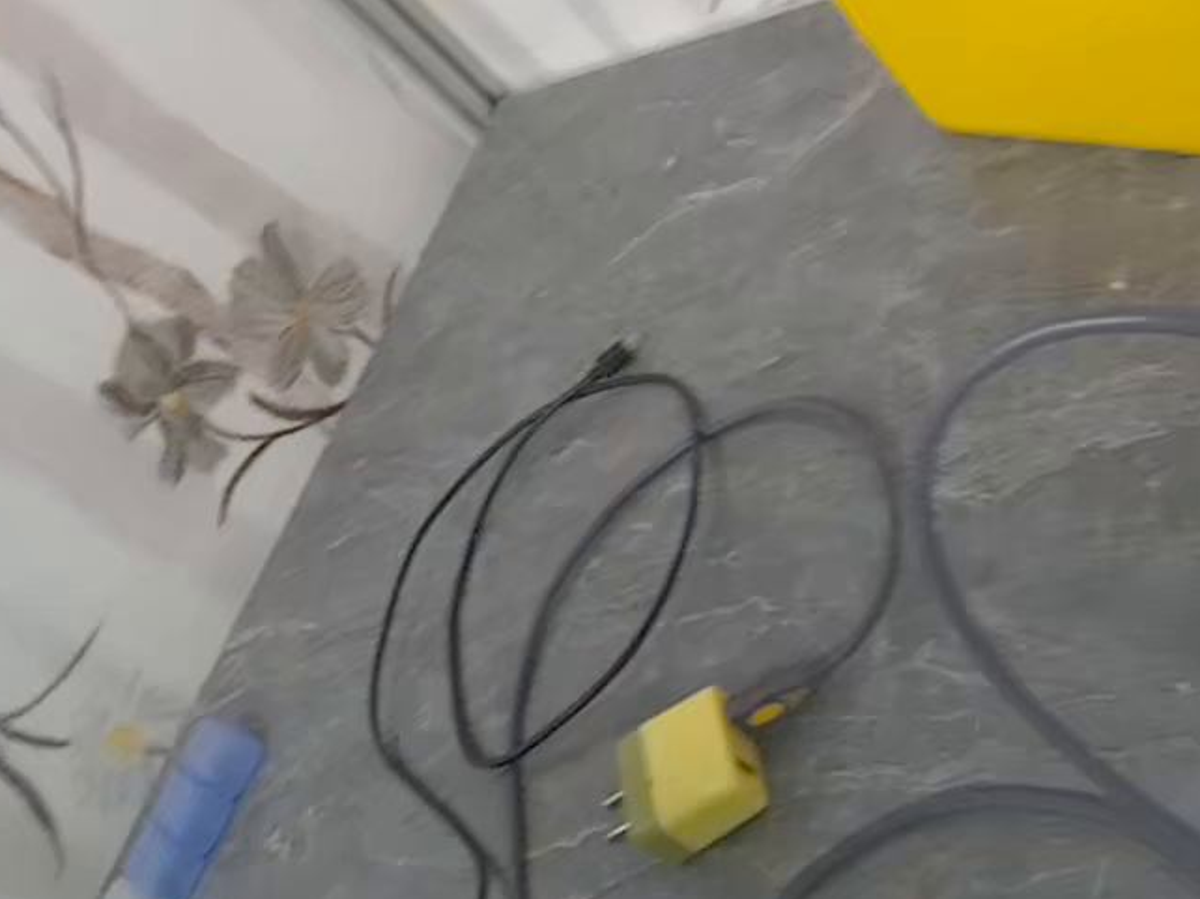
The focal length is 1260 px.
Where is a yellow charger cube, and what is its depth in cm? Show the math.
Location: (690, 765)
Opposite edges: (624, 814), (751, 742)
Span in pixels = sqrt((751 - 624)^2 + (814 - 742)^2) = 146 px
Real span: about 5.1 cm
Distance = focal length * real span / span in pixels = 1260 * 5.1 / 146 = 44.0 cm
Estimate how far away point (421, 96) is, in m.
0.94
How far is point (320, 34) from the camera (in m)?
0.89
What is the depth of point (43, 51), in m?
0.77
